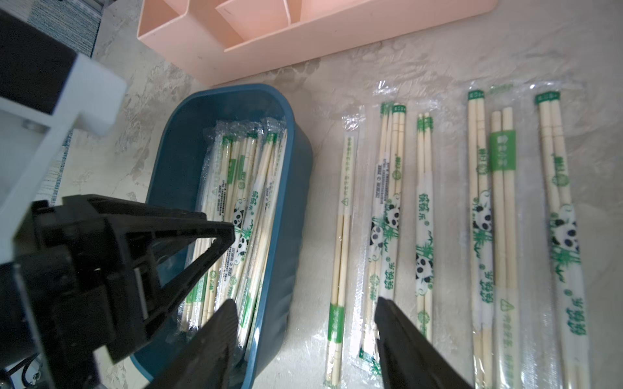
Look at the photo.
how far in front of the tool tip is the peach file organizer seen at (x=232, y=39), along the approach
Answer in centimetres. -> 22.9 centimeters
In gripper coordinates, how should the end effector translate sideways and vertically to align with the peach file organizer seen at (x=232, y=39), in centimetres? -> 8.7 centimeters left, then 12.2 centimeters up
